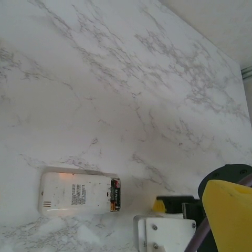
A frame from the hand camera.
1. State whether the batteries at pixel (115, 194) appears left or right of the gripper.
Right
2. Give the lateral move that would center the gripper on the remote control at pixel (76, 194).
Left: 3.3 cm
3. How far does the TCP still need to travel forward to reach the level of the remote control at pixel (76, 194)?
12.1 cm
